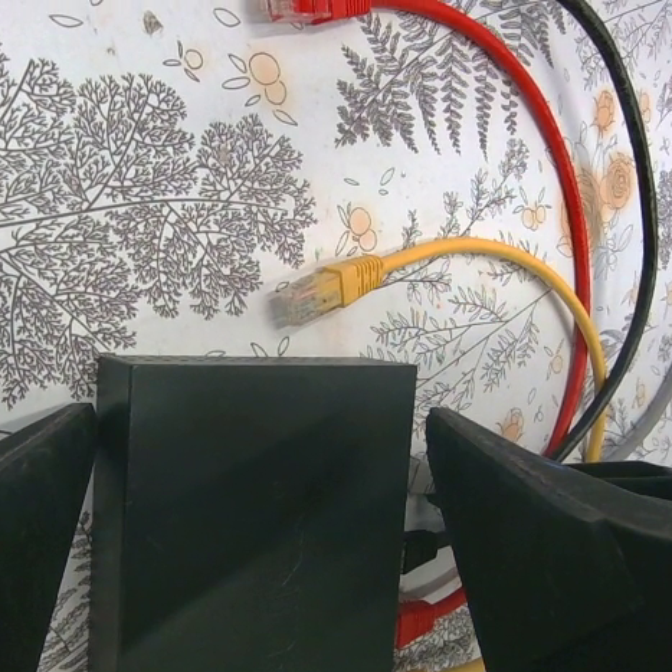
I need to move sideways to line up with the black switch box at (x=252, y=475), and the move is 0.002 metres left.
